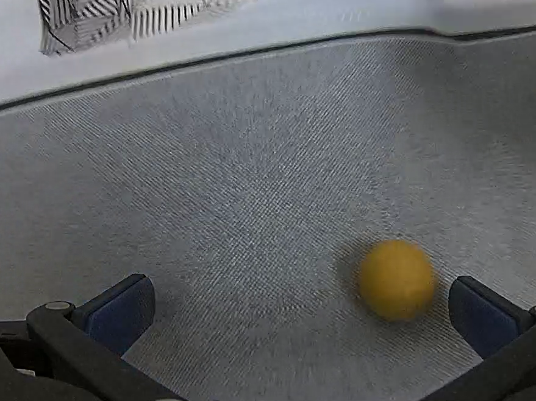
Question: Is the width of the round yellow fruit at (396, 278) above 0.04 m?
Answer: No

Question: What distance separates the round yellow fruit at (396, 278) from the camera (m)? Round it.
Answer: 0.14 m

